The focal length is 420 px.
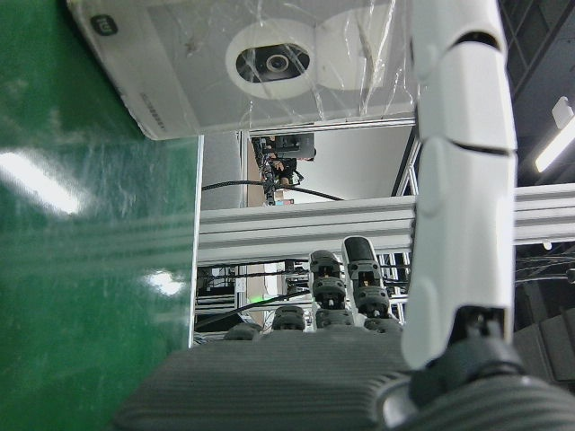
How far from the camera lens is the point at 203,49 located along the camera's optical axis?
7.03 inches

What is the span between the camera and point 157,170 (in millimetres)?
252

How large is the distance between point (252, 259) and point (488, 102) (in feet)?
1.420

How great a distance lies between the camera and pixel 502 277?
0.205ft

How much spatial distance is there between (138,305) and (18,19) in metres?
0.137

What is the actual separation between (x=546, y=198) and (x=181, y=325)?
1.421 feet

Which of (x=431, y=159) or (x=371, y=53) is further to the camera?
(x=371, y=53)

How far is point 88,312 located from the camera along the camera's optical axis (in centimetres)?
16.0

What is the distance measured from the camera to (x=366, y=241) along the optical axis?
9.87 inches

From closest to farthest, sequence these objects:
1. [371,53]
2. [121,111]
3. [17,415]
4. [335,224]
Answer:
[17,415] < [371,53] < [121,111] < [335,224]

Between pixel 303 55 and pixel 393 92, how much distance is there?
0.154 feet

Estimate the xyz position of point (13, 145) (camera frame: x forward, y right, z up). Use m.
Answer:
(0.120, -0.080, 0.021)

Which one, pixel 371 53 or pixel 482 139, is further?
pixel 371 53

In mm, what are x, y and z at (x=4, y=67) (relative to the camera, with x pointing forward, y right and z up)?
(118, -81, 43)

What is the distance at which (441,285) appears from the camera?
0.212 feet

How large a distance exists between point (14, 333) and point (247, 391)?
0.080 m

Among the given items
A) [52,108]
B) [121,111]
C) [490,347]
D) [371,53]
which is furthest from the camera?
[121,111]

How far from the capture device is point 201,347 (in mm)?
93

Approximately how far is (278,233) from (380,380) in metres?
0.412

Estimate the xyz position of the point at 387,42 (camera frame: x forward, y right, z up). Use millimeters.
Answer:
(171, 41, 72)

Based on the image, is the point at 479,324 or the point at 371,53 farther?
the point at 371,53

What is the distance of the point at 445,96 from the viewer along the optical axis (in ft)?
0.235

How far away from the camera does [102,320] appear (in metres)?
0.172
